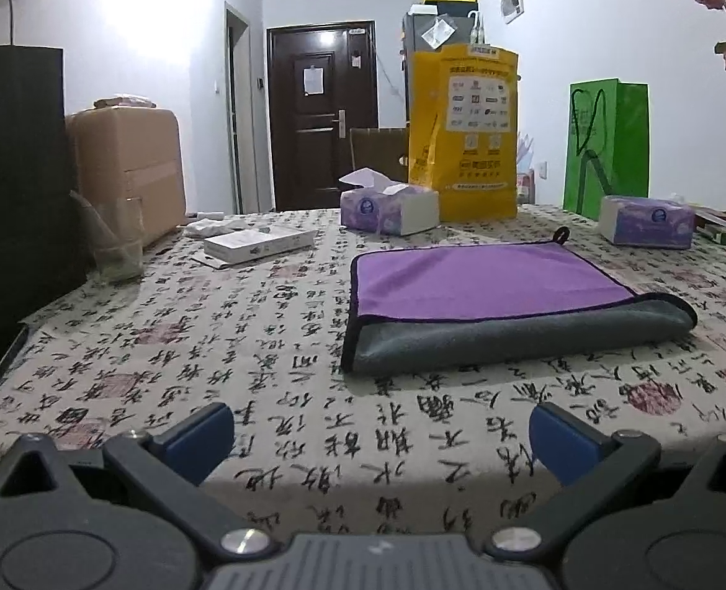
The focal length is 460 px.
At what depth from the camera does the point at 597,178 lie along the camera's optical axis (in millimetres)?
772

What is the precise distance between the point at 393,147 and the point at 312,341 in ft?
4.028

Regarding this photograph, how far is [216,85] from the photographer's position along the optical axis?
319.6cm

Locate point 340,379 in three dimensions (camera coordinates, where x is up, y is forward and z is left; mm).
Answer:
(-58, 312, 15)

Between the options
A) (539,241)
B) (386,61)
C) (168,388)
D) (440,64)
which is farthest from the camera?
(386,61)

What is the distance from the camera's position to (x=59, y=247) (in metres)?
0.496

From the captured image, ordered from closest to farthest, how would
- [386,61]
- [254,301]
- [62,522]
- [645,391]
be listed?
[62,522], [645,391], [254,301], [386,61]

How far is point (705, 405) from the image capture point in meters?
0.237

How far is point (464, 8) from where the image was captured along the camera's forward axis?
2954 millimetres

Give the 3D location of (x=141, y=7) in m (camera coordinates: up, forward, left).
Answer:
(1.972, 2.480, 1.557)

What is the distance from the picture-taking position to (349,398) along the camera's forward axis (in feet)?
0.948

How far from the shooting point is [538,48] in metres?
1.951

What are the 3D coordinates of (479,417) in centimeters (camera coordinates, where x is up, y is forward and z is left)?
(-7.2, 26.0, -6.8)

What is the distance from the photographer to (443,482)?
0.214 m

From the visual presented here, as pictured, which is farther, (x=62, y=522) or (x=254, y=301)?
(x=254, y=301)

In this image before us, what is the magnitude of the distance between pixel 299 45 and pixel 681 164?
4.524 metres

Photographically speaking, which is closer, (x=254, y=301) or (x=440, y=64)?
(x=254, y=301)

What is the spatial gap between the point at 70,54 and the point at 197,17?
996 mm

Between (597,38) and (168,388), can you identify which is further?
(597,38)

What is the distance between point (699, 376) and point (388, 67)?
494.3 centimetres

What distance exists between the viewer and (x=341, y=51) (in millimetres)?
4542

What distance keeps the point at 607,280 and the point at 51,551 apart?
20.49 inches

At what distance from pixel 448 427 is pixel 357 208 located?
533 millimetres
